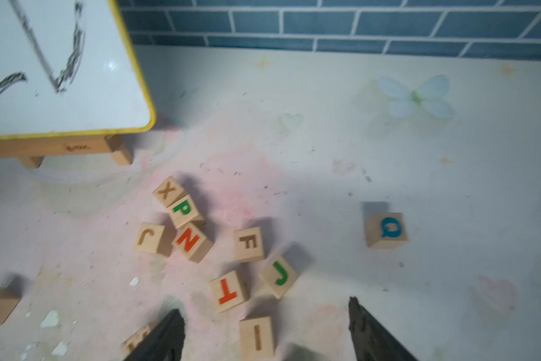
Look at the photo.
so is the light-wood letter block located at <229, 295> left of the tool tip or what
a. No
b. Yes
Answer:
b
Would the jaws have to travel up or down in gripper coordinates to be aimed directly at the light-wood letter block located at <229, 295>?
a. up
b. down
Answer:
b
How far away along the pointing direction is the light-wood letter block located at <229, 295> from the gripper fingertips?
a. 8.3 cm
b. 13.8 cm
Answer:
a
